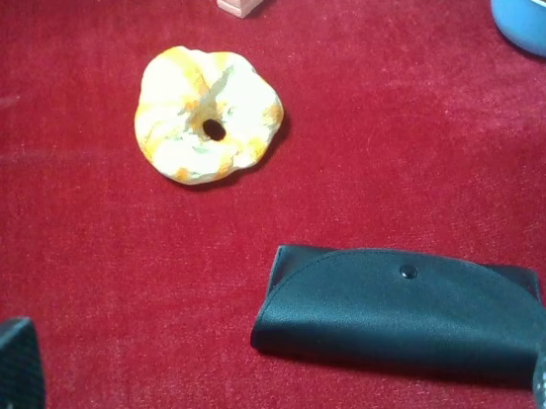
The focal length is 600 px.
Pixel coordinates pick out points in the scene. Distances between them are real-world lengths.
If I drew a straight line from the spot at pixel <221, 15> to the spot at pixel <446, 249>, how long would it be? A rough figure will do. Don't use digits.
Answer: Two hundred seventy-four millimetres.
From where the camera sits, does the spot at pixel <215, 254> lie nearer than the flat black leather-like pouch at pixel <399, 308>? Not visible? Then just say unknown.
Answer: No.
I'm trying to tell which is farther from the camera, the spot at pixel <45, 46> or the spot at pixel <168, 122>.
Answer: The spot at pixel <45, 46>.
